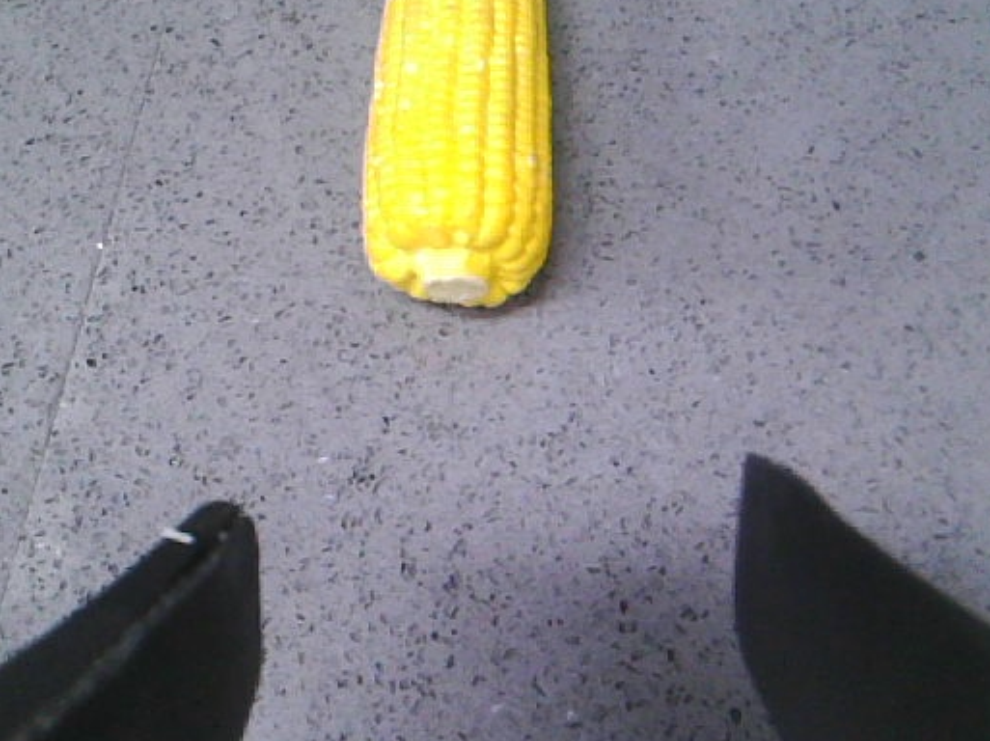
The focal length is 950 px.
- The corn at 456,85: how far in front of the fingers, along the direction the hand points?
[A] 9cm
[B] 5cm
[C] 16cm
- C
- Does the corn at 456,85 lie left or right of the jaws?
[A] left
[B] right
- A
